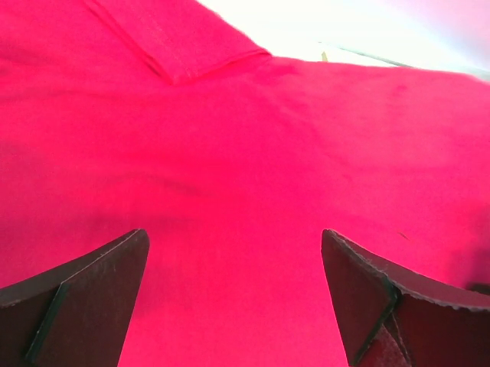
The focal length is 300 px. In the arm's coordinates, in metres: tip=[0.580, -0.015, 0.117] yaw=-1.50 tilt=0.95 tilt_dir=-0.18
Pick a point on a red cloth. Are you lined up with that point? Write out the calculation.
Red cloth: at (148, 118)
Spot straight below the gripper: (200, 224)
Gap right in the image ≈ -0.041 m
Gap up in the image ≈ 0.078 m
Image right, in the arm's axes = (cos(yaw), sin(yaw)) = (cos(-1.50), sin(-1.50)) = (0.071, -0.997)
Image up, in the arm's axes = (-sin(yaw), cos(yaw)) = (0.997, 0.071)
Move = gap right × image right + gap up × image up = -0.041 × (0.071, -0.997) + 0.078 × (0.997, 0.071) = (0.075, 0.046) m
New position = tip + move = (0.580, -0.015) + (0.075, 0.046) = (0.655, 0.031) m
Distance to move = √(0.075² + 0.046²) = 0.088 m
Lined up (within 0.02 m)? 0.088 ≥ 0.02, so no
